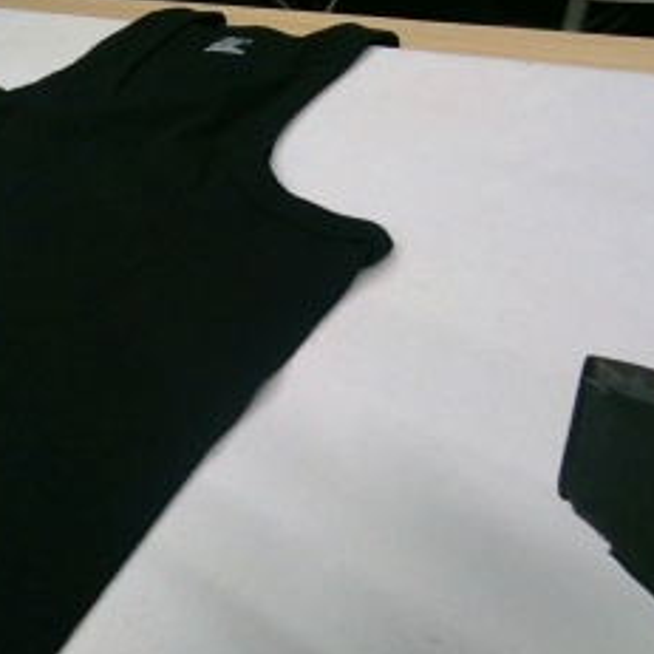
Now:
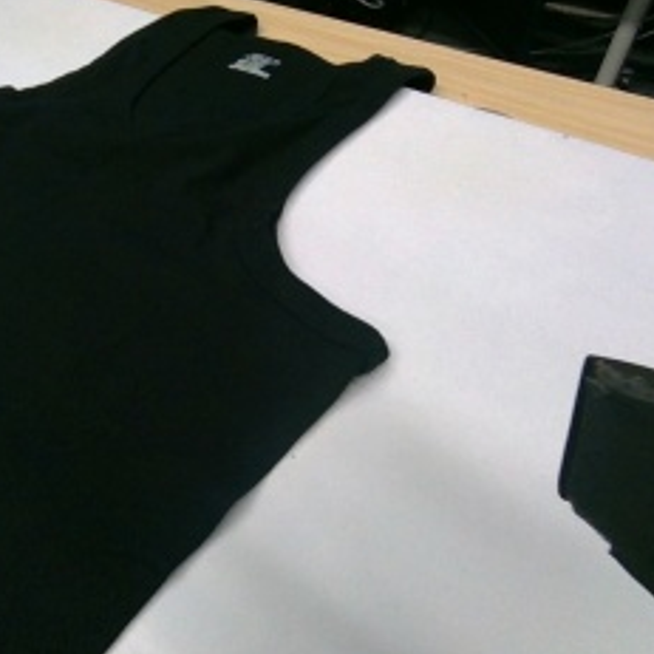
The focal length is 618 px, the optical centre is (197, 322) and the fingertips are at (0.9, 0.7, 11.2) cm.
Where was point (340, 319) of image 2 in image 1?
[341, 223]
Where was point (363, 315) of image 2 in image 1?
[364, 215]
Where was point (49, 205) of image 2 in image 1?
[47, 173]
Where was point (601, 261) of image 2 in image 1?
[580, 151]
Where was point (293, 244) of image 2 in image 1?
[287, 172]
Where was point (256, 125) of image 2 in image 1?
[238, 85]
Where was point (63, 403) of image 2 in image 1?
[80, 326]
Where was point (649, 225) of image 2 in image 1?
[620, 118]
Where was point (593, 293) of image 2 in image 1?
[576, 176]
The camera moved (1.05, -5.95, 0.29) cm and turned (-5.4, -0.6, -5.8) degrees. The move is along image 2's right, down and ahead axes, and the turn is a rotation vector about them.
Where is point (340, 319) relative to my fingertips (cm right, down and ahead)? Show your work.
Match in image 1: (341, 223)
Lens distortion: small
Without the rotation = (341, 223) rotated by (5.4, 0.6, 5.8) degrees = (363, 178)
Disparity in y = 178 - 319 = -141 px
Pixels from centre = 178 - 322 = -144 px
Depth = (focal length * move down - pixels from centre * move ahead) / disparity = (618 * (-5.95) - (-144) * 0.29) / (-141) = (-3677.1 - (-41.76)) / (-141) = -3635.34 / (-141) = 25.8 cm
Right of the camera = (x - centre x) * depth / focal length = (340 - 197) * 25.8 / 618 = 6.0 cm
Down from the camera = (y - centre y) * depth / focal length = (319 - 322) * 25.8 / 618 = -0.1 cm
Offset = (right, down, depth) - fingertips = (6.0, -0.1, 25.8) - (0.9, 0.7, 11.2) = (5.1, -0.8, 14.6) cm
Between the fingers? no
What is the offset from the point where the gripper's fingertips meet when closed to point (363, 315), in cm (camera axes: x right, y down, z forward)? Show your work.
Match in image 1: (364, 215)
Lens distortion: small
Without the rotation = (364, 215) rotated by (5.4, 0.6, 5.8) degrees = (388, 172)
Disparity in y = 172 - 315 = -143 px
Pixels from centre = 172 - 322 = -150 px
Depth = (focal length * move down - pixels from centre * move ahead) / disparity = (618 * (-5.95) - (-150) * 0.29) / (-143) = (-3677.1 - (-43.5)) / (-143) = -3633.6 / (-143) = 25.4 cm
Right of the camera = (x - centre x) * depth / focal length = (363 - 197) * 25.4 / 618 = 6.8 cm
Down from the camera = (y - centre y) * depth / focal length = (315 - 322) * 25.4 / 618 = -0.3 cm
Offset = (right, down, depth) - fingertips = (6.8, -0.3, 25.4) - (0.9, 0.7, 11.2) = (5.9, -1.0, 14.2) cm
Between the fingers? no
